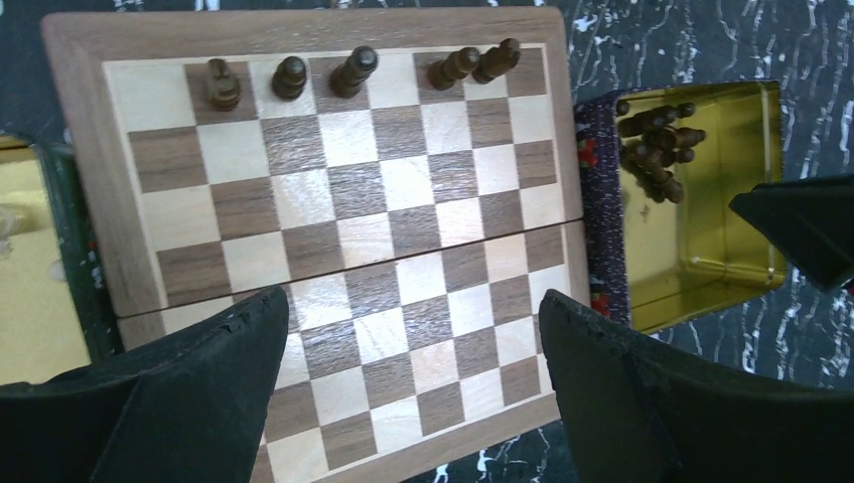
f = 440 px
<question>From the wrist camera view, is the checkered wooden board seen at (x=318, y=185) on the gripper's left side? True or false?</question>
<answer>True</answer>
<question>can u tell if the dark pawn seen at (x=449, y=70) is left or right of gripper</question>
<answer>right</answer>
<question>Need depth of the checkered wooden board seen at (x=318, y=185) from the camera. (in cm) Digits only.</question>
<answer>24.2</answer>
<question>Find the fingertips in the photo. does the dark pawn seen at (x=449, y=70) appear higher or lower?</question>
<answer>Higher</answer>
